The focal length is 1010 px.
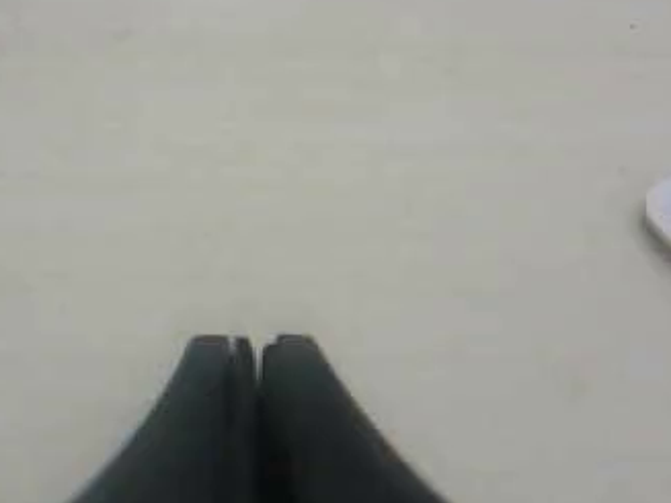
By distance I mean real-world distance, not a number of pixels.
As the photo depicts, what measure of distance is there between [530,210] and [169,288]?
168mm

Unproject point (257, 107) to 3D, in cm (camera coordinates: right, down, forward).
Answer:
(-3.9, -7.3, 50.5)

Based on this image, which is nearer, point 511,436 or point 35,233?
point 511,436

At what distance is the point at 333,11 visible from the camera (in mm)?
599

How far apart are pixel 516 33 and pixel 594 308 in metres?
0.239

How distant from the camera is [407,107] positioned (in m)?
0.518

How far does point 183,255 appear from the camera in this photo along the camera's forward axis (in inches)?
16.18

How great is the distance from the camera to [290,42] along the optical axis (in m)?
0.564

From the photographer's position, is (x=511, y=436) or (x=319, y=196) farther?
(x=319, y=196)

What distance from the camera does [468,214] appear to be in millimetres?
450

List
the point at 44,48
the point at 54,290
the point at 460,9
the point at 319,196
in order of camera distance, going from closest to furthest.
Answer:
1. the point at 54,290
2. the point at 319,196
3. the point at 44,48
4. the point at 460,9

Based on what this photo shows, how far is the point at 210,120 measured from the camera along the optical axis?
49.2cm

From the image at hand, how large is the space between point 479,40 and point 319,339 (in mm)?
271

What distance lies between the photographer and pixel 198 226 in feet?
1.398

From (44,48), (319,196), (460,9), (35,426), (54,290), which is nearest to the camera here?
(35,426)

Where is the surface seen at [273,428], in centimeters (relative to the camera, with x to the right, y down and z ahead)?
(-0.6, 1.7, 9.6)

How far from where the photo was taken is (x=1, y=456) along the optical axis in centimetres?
32.5

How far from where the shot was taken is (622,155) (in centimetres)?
50.2

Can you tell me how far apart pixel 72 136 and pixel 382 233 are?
0.156 meters

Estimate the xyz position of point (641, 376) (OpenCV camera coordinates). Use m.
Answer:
(0.111, 0.045, 0.384)

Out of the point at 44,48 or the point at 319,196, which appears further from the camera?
the point at 44,48

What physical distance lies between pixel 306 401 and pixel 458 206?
363mm

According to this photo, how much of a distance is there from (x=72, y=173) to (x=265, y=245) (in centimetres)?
9.9
